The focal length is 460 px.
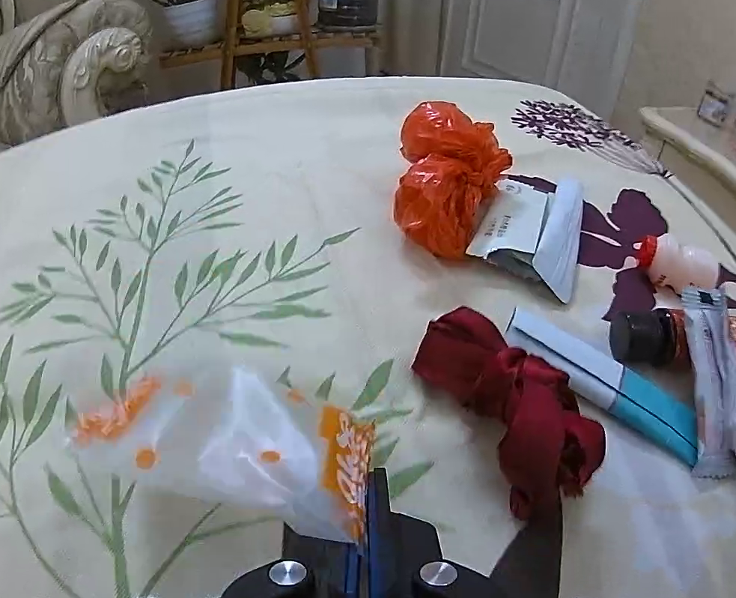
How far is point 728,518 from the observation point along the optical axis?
0.11 meters

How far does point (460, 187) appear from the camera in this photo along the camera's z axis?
0.626 feet

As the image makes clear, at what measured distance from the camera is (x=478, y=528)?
0.11 meters

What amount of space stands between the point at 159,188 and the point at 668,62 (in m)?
1.55

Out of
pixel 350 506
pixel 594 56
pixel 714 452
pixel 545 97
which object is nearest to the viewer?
pixel 350 506

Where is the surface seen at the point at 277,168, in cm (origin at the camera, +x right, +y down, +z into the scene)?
(-4.9, -7.3, 24.7)

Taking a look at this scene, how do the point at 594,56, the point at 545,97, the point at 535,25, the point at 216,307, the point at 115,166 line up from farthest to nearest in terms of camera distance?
the point at 535,25, the point at 594,56, the point at 545,97, the point at 115,166, the point at 216,307

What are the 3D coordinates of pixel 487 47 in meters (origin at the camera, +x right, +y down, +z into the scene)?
(0.492, -1.074, 1.700)

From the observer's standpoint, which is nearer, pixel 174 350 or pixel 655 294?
pixel 174 350

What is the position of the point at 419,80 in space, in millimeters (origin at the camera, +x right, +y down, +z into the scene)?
(43, -189, 365)

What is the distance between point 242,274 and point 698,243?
0.806 ft

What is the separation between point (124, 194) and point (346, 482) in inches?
8.45

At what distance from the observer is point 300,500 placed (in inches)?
3.66

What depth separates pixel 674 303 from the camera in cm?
18.3

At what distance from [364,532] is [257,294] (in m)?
0.11

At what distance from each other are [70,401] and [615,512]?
0.610ft

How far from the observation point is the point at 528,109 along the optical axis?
13.02 inches

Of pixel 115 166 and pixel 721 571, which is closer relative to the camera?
pixel 721 571

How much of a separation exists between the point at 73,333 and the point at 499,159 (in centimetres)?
20.3

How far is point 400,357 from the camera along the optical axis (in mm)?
155

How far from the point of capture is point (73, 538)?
10.2cm

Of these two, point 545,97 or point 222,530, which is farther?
point 545,97

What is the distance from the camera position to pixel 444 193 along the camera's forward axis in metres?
0.18
